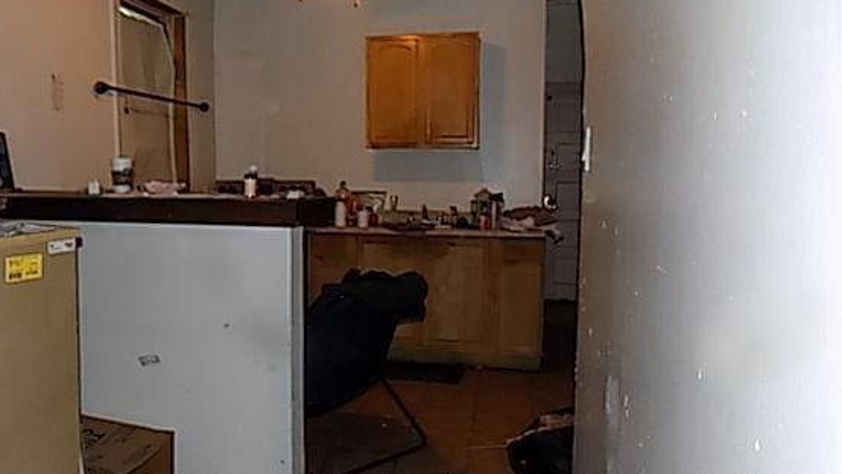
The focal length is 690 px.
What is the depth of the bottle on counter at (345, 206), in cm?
475.0
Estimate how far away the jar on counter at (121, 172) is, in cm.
315.4
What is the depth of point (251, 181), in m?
2.816
